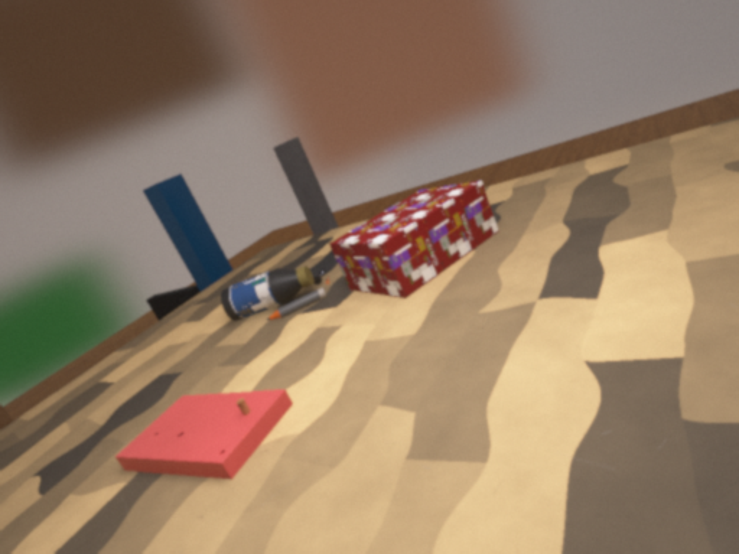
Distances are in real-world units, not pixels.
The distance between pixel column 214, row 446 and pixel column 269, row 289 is 33.1 cm.
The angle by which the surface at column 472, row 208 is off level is 90°.
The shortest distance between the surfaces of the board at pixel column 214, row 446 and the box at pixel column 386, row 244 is 18.6 cm.
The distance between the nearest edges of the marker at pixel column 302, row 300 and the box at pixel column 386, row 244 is 3.7 cm.
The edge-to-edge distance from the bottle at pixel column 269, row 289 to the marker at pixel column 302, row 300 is 2.9 cm.
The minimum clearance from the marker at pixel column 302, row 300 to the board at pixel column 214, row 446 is 17.5 cm.
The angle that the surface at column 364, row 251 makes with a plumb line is 0°.
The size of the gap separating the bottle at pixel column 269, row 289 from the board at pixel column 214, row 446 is 21.2 cm.
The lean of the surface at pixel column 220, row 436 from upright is 90°.
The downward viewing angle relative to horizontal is 18°.
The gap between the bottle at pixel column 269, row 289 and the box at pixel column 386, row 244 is 7.3 cm.
